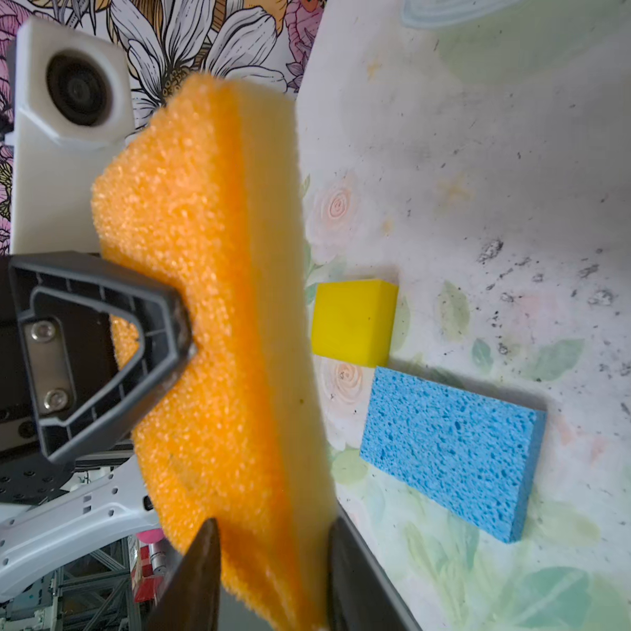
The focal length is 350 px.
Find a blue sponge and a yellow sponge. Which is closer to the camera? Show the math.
Blue sponge: pixel (456, 441), depth ≈ 24.0 cm
Yellow sponge: pixel (354, 305), depth ≈ 31.7 cm
Comparison: 24.0 < 31.7
Closer: blue sponge
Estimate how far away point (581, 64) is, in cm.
21.4
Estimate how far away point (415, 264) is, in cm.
29.9
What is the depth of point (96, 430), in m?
0.100
